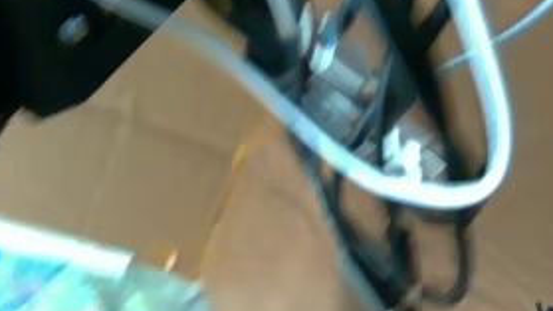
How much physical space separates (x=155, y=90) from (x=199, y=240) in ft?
0.805

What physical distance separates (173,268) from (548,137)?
0.760 metres

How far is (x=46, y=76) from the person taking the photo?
0.636ft

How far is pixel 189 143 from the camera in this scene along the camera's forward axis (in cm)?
98.3

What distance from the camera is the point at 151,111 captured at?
95.8 cm

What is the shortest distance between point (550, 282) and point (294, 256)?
370 millimetres

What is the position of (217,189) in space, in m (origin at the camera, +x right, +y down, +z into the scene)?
(-0.088, 0.052, 1.013)

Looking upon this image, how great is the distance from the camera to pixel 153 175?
0.983 metres

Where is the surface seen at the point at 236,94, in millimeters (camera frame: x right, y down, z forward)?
(-56, -92, 981)

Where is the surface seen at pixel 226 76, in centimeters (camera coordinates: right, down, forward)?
(-7.0, -11.8, 97.1)

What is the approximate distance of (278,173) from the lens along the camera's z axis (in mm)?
812

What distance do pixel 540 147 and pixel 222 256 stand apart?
0.621 meters

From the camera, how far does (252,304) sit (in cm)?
73.9

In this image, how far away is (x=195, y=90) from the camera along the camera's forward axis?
96.5cm

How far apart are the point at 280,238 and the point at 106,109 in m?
0.363

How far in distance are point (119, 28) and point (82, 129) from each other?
781mm

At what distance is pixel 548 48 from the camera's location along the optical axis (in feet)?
1.272

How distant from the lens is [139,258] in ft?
3.318
